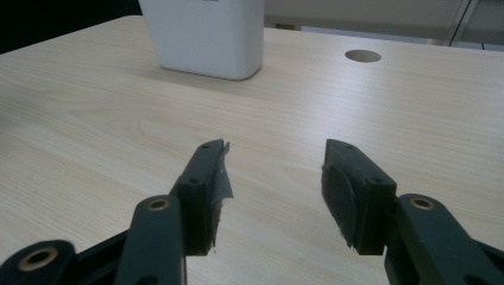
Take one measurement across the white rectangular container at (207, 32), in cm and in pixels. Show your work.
True size: about 14.1 cm
Edge pixels: (152, 39), (263, 39)
Size in pixels = 263 - 152 = 111 px
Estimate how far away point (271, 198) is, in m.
0.179
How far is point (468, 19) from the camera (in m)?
1.207
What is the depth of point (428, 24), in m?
1.291
